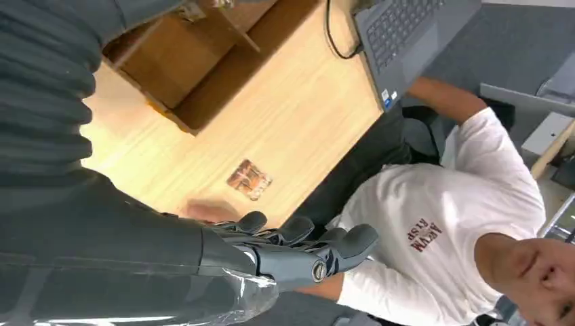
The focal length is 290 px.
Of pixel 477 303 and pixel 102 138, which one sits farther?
pixel 477 303

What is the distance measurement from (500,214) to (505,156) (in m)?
0.16

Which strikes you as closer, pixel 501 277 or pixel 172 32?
pixel 172 32

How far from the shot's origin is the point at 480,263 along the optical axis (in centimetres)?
69.7

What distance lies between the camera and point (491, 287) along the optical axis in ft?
2.24

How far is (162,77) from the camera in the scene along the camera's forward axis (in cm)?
29.5

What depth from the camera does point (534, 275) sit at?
57.0 cm

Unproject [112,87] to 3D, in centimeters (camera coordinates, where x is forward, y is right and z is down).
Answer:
(33.4, -20.1, -8.9)

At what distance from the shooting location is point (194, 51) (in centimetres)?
30.2

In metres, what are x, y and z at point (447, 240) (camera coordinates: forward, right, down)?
(0.761, 0.416, 0.195)

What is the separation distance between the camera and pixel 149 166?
0.40m

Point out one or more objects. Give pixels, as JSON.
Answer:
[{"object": "loose card", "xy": [248, 180]}]

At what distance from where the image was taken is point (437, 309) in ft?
2.36

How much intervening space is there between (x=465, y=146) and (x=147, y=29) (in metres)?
0.88

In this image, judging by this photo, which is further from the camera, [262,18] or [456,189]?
[456,189]

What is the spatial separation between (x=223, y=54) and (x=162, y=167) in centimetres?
19.1

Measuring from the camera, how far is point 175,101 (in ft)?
1.00

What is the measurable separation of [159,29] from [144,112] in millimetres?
121
